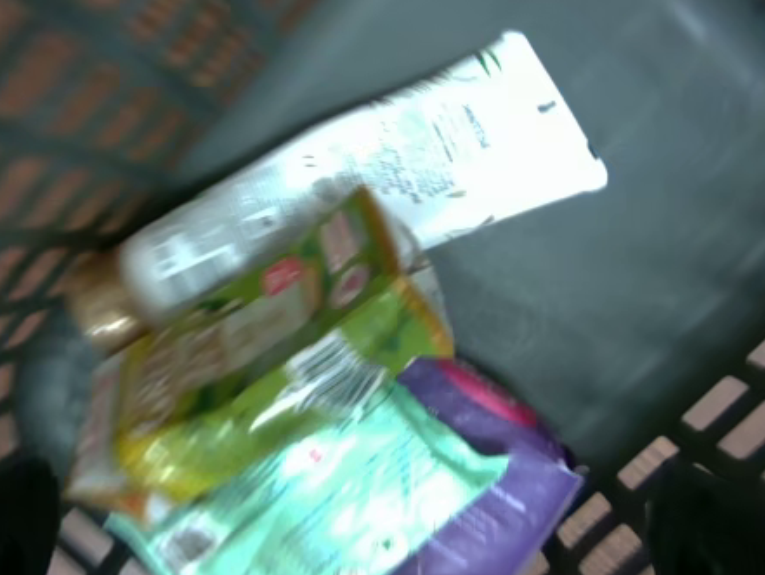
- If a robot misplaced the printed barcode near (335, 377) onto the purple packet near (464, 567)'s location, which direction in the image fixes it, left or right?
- left
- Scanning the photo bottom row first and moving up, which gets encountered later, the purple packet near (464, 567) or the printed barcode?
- the printed barcode
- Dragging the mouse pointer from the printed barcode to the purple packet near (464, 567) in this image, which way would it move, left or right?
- right
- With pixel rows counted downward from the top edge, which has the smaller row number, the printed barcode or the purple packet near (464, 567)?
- the printed barcode
